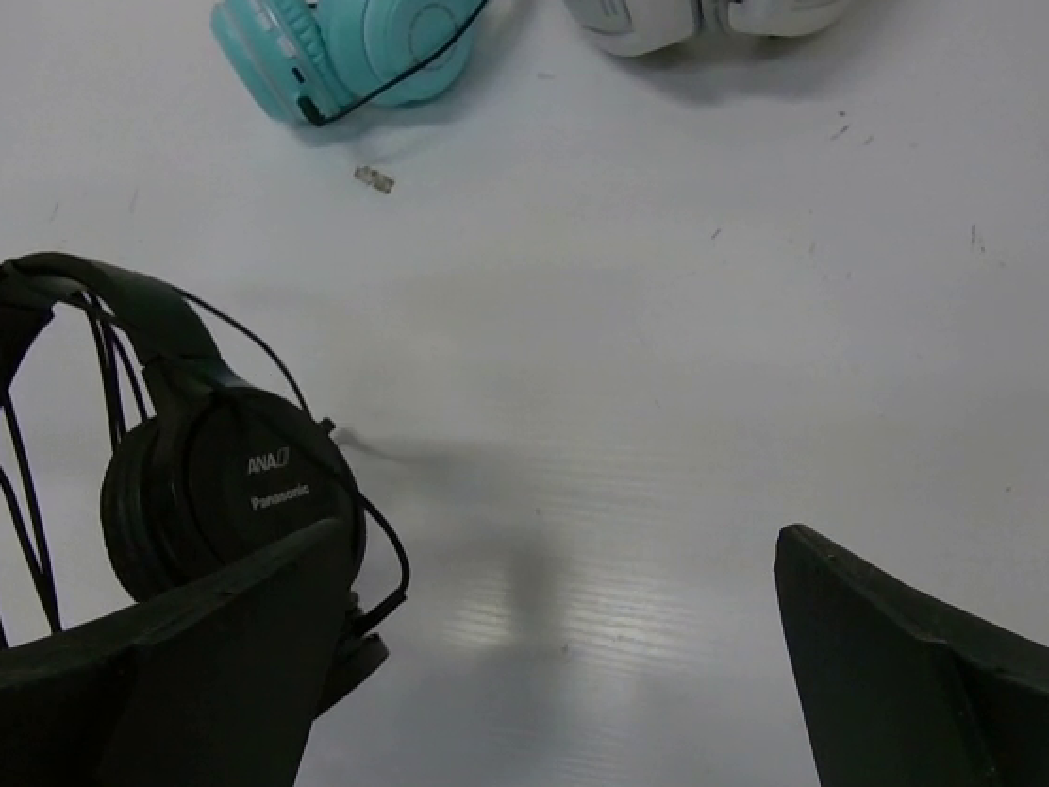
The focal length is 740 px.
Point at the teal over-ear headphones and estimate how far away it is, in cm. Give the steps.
Pixel: (314, 65)
Opposite edges: (233, 62), (466, 62)
Apparent size = 466 - 233 = 233 px
True size ≈ 12.7 cm
Distance = focal length · true size / apparent size = 740 · 12.7 / 233 = 40.3 cm
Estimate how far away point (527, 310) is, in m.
0.376
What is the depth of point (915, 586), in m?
0.293
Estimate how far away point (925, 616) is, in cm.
9.5
